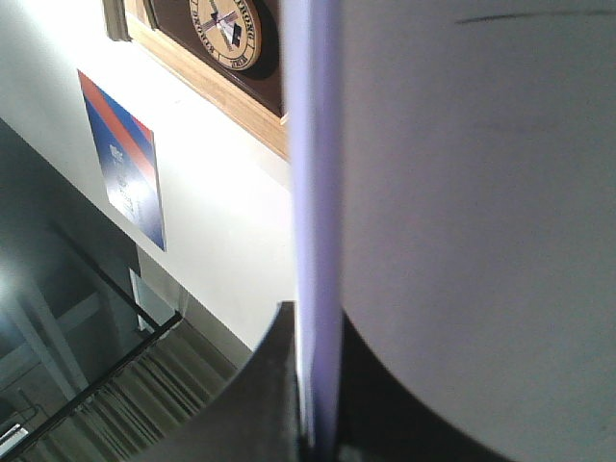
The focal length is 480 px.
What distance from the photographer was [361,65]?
31.2cm

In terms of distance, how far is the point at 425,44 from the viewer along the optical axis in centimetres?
29.4

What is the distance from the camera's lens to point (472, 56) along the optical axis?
289mm

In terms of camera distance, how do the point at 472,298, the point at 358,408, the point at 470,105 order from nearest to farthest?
1. the point at 358,408
2. the point at 470,105
3. the point at 472,298

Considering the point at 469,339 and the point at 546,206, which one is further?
the point at 469,339

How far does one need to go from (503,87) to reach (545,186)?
0.069 m

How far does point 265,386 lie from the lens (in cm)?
7.8

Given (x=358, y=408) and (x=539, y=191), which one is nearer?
(x=358, y=408)

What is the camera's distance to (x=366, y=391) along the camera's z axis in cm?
7.7

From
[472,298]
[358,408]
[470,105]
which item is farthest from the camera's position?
[472,298]

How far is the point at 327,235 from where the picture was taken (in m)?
0.074

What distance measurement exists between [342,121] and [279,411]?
0.275 metres

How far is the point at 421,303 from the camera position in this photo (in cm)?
37.5

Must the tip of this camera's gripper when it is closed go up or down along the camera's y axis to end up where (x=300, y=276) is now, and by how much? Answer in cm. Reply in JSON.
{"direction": "up", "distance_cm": 2.0}

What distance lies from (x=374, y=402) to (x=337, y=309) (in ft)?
0.099

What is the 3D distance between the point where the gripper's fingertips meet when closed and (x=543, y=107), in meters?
0.235

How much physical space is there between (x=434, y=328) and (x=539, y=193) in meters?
0.133

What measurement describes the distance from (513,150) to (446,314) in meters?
0.139

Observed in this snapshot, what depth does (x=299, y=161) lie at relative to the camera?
74 mm

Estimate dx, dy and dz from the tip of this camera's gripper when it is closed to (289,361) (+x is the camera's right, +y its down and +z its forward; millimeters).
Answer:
(-4, -4, -34)

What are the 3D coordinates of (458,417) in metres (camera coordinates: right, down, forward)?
(0.124, 0.169, 0.403)

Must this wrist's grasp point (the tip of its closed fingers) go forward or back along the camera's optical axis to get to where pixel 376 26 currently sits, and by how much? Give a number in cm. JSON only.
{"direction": "forward", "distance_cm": 17.9}

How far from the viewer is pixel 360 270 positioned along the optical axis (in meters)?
0.373

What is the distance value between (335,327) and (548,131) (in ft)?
0.808

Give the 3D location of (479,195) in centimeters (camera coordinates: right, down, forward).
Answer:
(11.7, -1.4, 32.9)

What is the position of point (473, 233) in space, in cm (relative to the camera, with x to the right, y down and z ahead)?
(11.7, 1.2, 34.3)

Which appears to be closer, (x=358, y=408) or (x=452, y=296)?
(x=358, y=408)
